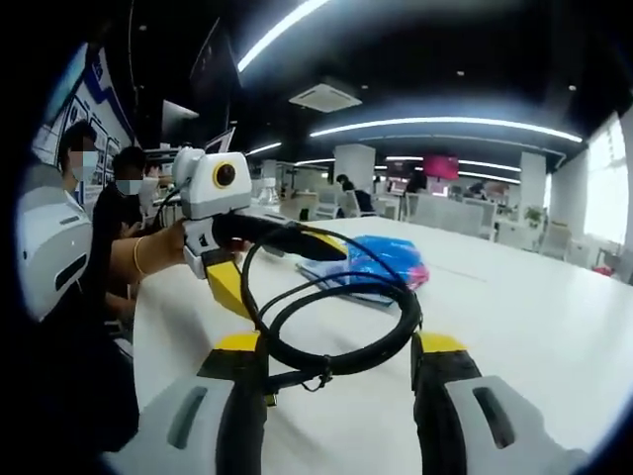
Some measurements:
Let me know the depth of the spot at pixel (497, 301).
About 30.7 centimetres.
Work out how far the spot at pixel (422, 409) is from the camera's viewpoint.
About 5.8 centimetres.
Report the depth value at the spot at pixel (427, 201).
About 129.4 centimetres.
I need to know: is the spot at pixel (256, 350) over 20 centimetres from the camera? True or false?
False.
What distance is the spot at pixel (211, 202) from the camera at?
About 18.2 centimetres.
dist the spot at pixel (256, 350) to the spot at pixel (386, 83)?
About 344.7 centimetres.
